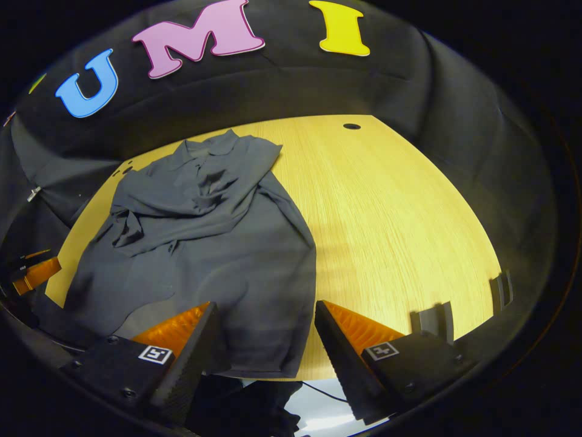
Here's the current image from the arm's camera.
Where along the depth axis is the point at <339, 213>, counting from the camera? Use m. 0.298 m
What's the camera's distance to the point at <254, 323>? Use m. 0.188 m
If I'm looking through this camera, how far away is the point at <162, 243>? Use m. 0.270 m
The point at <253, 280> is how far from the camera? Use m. 0.229 m
